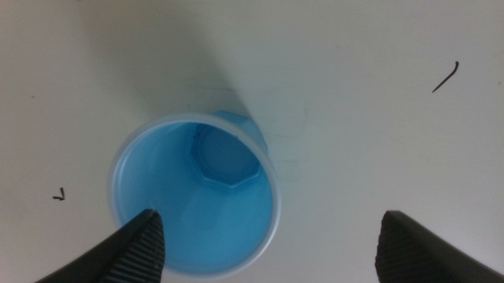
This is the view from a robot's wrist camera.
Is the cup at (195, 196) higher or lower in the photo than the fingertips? In the photo, the cup at (195, 196) appears higher than the fingertips.
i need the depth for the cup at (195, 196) That's 0.203 m.
